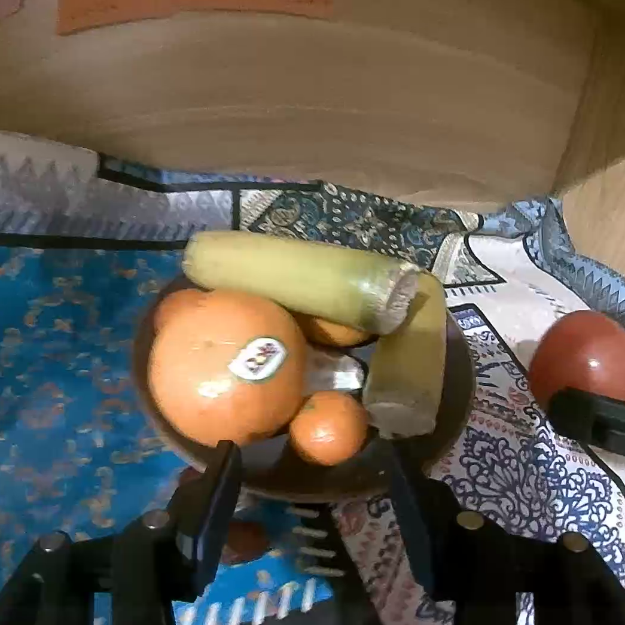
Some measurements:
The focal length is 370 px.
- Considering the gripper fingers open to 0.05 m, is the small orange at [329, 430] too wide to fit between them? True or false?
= False
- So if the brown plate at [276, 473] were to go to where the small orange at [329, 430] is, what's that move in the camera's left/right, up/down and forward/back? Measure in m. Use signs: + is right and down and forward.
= [0.022, -0.019, -0.002]
